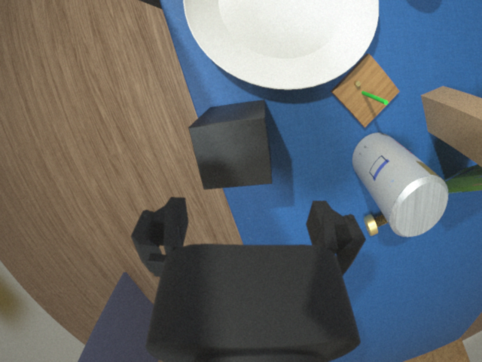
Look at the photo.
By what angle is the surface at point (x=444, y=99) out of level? About 90°
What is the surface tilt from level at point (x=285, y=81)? About 43°
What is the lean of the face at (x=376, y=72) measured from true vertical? About 90°
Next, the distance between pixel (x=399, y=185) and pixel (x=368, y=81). About 12.5 cm
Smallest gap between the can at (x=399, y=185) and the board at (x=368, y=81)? About 1.3 cm
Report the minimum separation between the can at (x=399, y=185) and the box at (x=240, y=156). About 10.3 cm
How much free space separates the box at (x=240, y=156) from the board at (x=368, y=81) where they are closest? About 7.6 cm
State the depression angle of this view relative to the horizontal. About 61°
